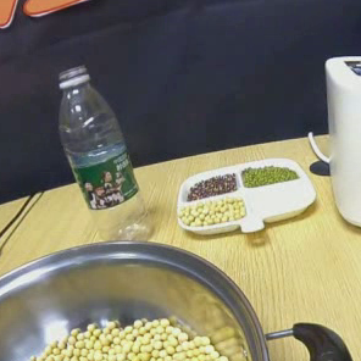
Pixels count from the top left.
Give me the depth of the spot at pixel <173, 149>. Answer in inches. 29 inches
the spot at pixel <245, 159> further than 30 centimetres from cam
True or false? True
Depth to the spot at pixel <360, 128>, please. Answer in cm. 29 centimetres
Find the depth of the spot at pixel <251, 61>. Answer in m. 0.66 metres
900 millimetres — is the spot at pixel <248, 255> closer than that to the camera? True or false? True
